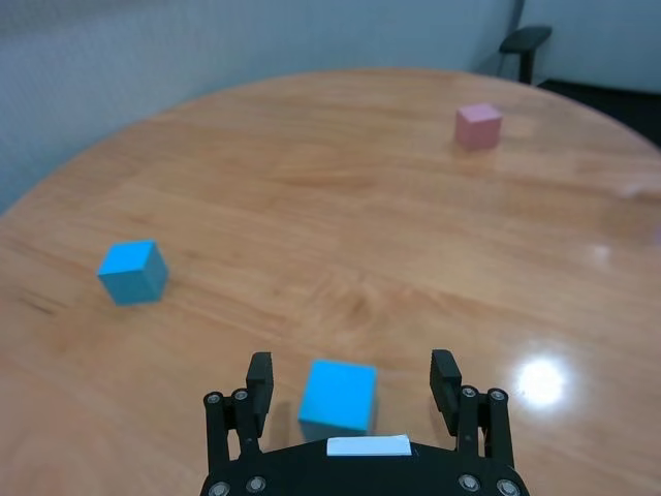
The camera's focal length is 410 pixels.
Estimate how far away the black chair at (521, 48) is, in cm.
107.8
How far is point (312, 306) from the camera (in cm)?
25.6
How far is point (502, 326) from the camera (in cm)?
23.0
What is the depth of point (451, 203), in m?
0.320
